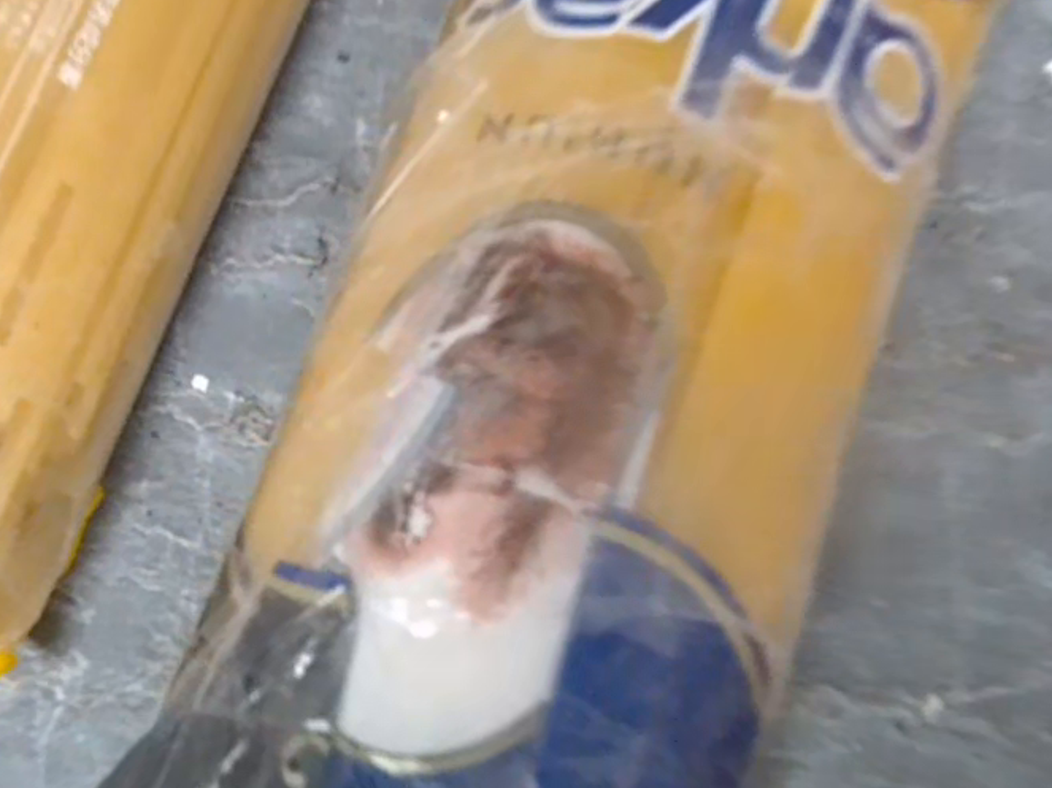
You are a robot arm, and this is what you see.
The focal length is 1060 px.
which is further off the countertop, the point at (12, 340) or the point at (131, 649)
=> the point at (12, 340)
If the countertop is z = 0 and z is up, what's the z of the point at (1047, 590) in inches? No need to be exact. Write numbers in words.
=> zero inches
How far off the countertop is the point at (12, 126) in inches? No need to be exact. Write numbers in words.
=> one inch
